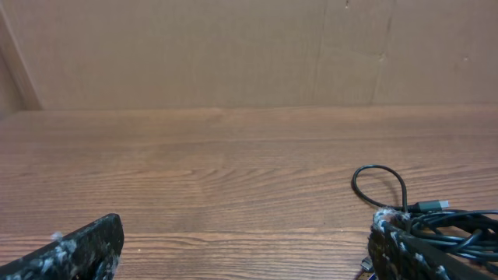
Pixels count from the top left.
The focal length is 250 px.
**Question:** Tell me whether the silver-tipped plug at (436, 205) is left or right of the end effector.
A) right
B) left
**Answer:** A

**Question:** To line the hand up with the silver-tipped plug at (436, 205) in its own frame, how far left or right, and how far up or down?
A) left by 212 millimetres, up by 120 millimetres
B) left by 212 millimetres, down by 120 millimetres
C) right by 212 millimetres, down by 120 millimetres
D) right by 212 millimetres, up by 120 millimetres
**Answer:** C

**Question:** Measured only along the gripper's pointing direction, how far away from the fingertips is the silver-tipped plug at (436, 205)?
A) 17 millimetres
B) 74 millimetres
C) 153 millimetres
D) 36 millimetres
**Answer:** C

